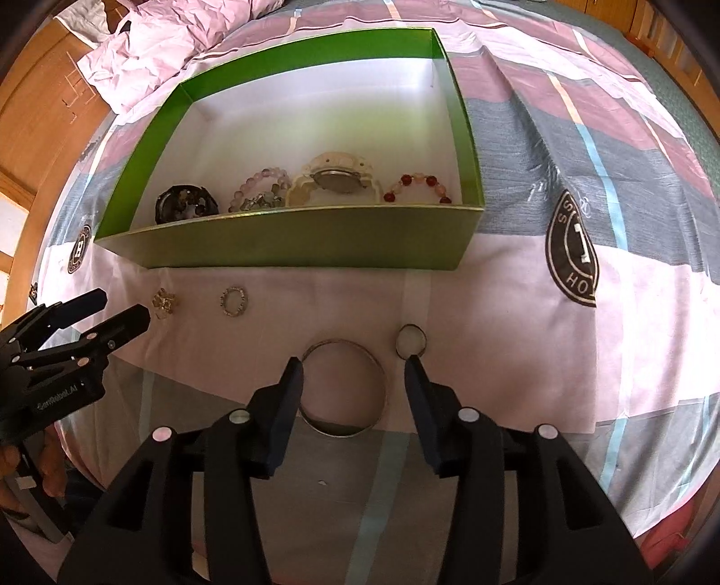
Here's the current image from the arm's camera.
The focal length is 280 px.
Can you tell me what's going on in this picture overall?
An open green box with a white inside sits on a patterned bedspread, holding a few wrist accessories. More jewellery lies on the fabric in front of it, and black gripper jaws reach in from the bottom and the left.
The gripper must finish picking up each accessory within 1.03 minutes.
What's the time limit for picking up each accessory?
1.03 minutes
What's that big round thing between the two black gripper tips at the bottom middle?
A thin metal bangle
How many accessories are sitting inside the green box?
Four
What's the depth to the cream-strapped watch @ <335, 180>, in cm?
17.3 cm
